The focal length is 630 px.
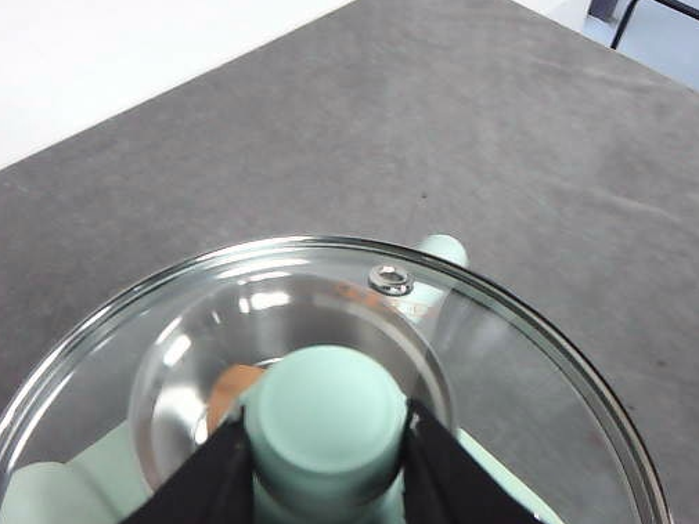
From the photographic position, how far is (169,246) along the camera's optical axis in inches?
21.03

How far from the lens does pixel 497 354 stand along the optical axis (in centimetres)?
17.7

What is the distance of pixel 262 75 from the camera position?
69.9 centimetres

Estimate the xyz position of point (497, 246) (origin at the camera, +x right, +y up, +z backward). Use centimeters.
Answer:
(13.2, 1.4, -56.9)

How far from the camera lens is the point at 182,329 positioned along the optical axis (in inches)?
6.91

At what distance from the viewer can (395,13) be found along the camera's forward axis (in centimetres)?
80.3

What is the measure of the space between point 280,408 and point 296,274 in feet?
0.266

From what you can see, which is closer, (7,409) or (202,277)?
(7,409)

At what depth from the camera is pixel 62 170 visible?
1.903ft

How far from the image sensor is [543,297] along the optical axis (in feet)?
1.758

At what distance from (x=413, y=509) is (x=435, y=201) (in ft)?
1.672

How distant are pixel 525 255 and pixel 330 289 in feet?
1.349

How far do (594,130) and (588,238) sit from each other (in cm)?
16.1

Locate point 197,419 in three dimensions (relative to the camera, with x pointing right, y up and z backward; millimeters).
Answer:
(-41, -42, -167)

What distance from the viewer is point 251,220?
56.2 centimetres

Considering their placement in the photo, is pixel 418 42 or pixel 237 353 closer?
pixel 237 353

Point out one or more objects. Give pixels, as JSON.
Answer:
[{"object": "glass", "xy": [525, 400]}]

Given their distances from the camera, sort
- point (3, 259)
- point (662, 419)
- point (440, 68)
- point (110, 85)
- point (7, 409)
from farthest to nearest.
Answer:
1. point (440, 68)
2. point (110, 85)
3. point (3, 259)
4. point (662, 419)
5. point (7, 409)
